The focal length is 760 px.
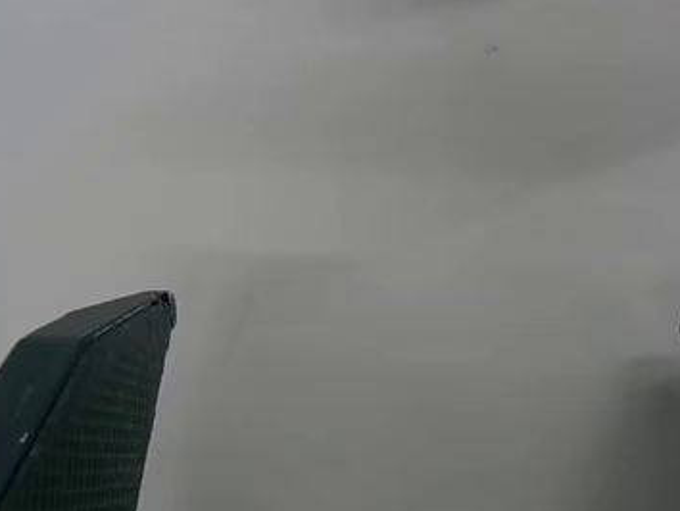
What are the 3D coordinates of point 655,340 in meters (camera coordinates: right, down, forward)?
(0.045, 0.012, 0.105)

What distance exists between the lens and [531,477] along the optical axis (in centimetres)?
9.6

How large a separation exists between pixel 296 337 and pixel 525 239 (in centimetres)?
3.9

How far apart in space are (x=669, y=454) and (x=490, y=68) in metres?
0.081

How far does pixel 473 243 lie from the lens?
11.9cm

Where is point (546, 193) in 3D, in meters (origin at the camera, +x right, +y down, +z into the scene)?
(0.034, -0.010, 0.124)

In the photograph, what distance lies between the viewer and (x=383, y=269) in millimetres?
118

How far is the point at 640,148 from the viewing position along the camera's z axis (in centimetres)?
12.7

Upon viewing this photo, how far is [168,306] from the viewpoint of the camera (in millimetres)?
101

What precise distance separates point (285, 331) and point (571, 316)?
4.2cm

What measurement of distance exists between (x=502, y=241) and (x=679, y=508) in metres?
0.047

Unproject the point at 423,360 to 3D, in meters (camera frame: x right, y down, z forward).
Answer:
(0.012, 0.015, 0.108)

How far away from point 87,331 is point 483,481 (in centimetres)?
5.2

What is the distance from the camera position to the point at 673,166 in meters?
0.123

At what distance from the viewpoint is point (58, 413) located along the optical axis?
6.6 cm

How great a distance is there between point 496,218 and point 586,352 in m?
0.027

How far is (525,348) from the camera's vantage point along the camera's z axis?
4.21 inches

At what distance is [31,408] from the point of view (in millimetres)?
65
